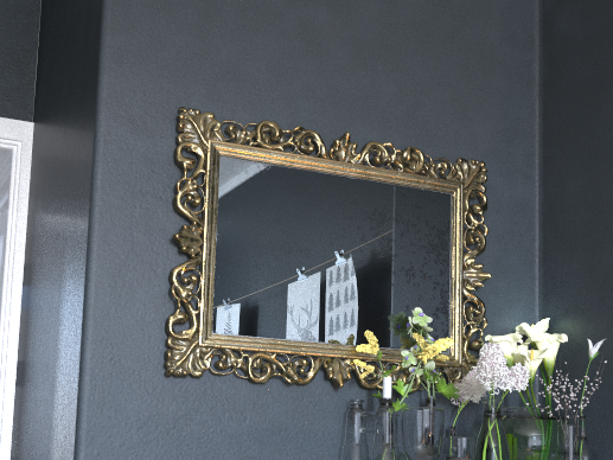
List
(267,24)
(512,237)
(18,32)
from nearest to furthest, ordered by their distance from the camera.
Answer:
1. (267,24)
2. (512,237)
3. (18,32)

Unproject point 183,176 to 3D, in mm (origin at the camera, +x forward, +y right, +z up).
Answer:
(2999, -347, 150)

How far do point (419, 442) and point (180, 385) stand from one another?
0.69 meters

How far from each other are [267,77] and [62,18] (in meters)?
0.89

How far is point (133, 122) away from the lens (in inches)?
119

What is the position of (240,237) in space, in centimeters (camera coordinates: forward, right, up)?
(305, -19, -2)

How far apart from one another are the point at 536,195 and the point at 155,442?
1549 mm

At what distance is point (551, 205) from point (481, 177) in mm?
261

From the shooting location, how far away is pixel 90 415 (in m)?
2.80

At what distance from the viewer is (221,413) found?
2.95 metres

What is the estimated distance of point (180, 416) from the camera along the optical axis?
2898 millimetres

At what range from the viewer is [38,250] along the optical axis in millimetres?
3636

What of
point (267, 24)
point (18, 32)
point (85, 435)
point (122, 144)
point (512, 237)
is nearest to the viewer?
point (85, 435)

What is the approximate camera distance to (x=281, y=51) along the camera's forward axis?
10.7 feet

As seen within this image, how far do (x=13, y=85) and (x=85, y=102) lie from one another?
105cm

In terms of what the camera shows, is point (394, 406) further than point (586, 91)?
No

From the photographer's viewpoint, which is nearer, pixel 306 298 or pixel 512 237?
pixel 306 298

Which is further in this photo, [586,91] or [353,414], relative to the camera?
[586,91]

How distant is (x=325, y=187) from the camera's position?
126 inches

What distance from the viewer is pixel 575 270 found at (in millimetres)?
3321

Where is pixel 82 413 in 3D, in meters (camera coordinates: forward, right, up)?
(2.79, -0.60, -0.49)

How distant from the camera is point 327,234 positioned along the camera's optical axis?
318 centimetres

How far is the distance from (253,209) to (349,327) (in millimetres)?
455
